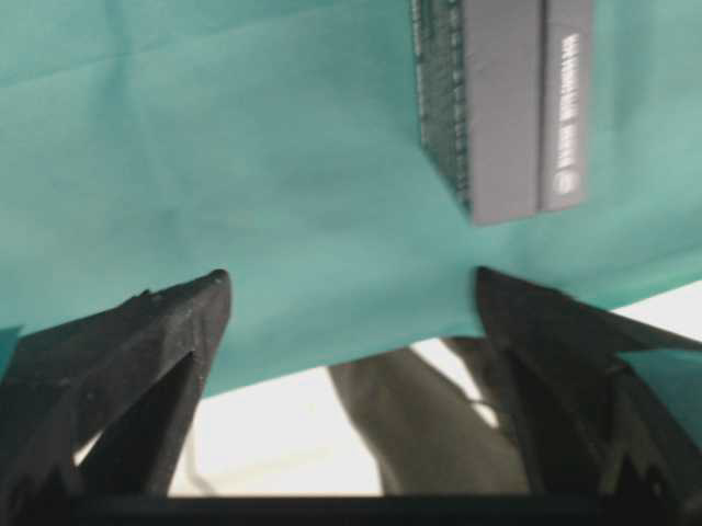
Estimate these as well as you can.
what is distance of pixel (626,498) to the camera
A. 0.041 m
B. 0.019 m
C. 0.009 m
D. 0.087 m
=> D
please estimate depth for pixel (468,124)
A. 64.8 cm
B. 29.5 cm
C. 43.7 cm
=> B
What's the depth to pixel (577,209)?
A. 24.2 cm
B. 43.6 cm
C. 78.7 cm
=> B
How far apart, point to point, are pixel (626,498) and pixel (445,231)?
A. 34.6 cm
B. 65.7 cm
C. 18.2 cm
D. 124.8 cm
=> A
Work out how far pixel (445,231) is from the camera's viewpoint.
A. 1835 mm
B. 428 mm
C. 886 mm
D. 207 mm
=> B
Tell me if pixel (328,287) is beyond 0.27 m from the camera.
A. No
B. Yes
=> B
